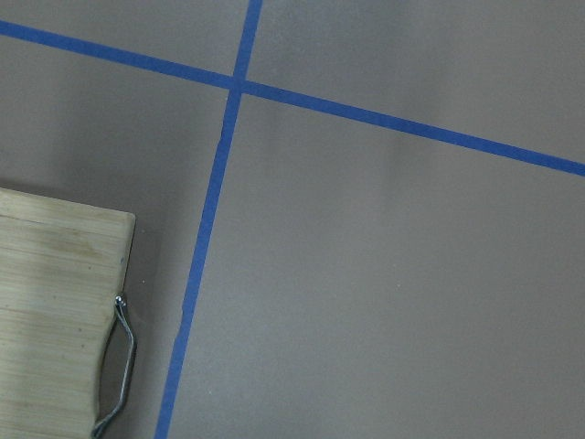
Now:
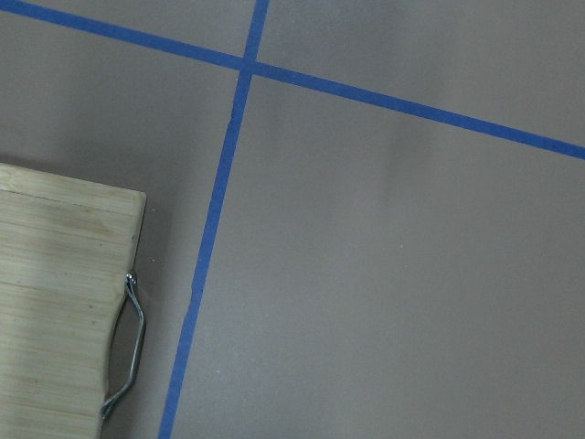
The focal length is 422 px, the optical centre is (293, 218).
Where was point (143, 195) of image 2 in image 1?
[132, 216]
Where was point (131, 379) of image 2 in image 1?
[121, 401]
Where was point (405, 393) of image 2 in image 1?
[398, 412]
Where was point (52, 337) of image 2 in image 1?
[42, 361]
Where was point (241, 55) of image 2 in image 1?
[231, 74]
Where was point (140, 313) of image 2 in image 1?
[130, 335]
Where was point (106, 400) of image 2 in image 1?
[97, 422]
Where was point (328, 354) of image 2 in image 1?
[321, 373]
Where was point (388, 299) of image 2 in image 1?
[381, 318]
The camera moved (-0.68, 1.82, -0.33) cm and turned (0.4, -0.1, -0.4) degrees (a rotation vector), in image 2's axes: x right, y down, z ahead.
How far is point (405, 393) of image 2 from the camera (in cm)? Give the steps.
Same point in image 1: (398, 412)
Lens distortion: small
Without the rotation = (398, 412) rotated by (-0.4, 0.1, 0.4) degrees = (398, 416)
Shift in y = 416 - 393 = 23 px
Pixels from centre = 416 - 218 = 198 px
Depth = (focal length * move down - pixels from centre * move ahead) / shift = (422 * 1.82 - 198 * (-0.33)) / 23 = (768.04 - (-65.34)) / 23 = 833.38 / 23 = 36.2 cm
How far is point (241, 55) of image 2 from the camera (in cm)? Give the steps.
Same point in image 1: (231, 74)
Lens distortion: small
Without the rotation = (231, 74) rotated by (-0.4, 0.1, 0.4) degrees = (233, 77)
Shift in y = 77 - 55 = 22 px
Pixels from centre = 77 - 218 = -141 px
Depth = (focal length * move down - pixels from centre * move ahead) / shift = (422 * 1.82 - (-141) * (-0.33)) / 22 = (768.04 - 46.53) / 22 = 721.51 / 22 = 32.8 cm
